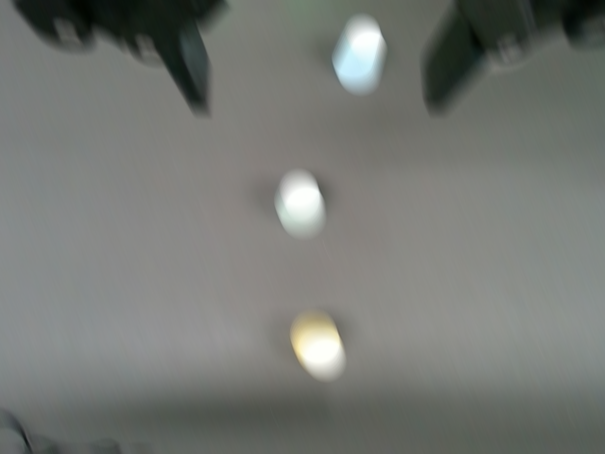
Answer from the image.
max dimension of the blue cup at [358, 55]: 10 cm
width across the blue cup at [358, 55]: 7 cm
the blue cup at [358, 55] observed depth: 59 cm
